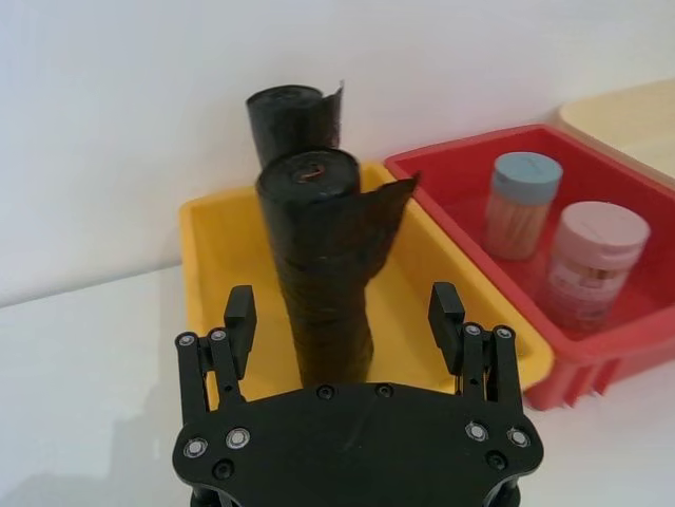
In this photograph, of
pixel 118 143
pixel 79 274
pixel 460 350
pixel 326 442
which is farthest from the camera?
pixel 79 274

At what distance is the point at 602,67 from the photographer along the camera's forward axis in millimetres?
430

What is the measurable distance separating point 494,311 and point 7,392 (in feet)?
1.140

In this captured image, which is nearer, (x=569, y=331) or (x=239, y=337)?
(x=239, y=337)

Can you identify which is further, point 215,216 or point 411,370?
point 215,216

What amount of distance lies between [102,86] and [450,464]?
0.336 meters

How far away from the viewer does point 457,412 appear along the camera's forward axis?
0.105 metres

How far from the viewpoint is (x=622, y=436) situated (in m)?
0.245

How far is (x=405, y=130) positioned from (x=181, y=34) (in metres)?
0.210

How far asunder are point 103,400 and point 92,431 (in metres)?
0.023

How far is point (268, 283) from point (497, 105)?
0.288 m

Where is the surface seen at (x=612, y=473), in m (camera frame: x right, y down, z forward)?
(0.153, 0.120, 0.230)

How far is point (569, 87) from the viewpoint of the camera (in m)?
0.432

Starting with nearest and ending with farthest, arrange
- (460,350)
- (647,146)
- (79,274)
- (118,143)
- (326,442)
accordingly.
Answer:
1. (326,442)
2. (460,350)
3. (118,143)
4. (79,274)
5. (647,146)

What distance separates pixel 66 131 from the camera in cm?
31.3

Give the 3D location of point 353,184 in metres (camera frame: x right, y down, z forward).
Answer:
(0.007, -0.031, 0.175)

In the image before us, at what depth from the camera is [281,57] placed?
33.0 cm

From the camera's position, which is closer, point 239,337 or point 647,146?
point 239,337

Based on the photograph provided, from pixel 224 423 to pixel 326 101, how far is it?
19.8 cm

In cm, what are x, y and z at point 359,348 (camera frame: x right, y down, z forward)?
(1.2, 5.2, 24.3)

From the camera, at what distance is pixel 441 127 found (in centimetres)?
41.2

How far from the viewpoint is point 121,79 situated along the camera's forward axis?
11.97 inches

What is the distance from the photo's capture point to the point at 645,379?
0.891 feet
